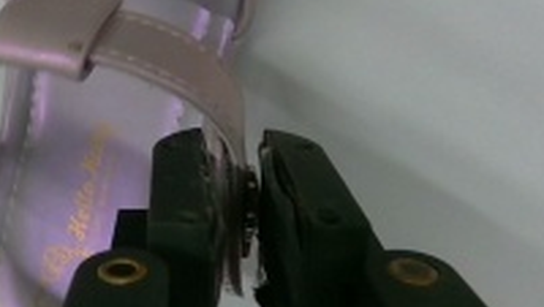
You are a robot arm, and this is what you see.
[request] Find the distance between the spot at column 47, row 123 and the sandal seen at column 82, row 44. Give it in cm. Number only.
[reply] 7
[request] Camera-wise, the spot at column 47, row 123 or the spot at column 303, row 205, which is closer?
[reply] spot at column 303, row 205
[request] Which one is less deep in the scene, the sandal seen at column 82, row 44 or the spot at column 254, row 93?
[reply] sandal seen at column 82, row 44
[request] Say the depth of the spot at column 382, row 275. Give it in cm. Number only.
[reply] 7
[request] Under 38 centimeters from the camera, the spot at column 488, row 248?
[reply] Yes.
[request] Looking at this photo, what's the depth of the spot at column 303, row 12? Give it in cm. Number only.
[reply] 16
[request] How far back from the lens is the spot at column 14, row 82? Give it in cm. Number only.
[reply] 14
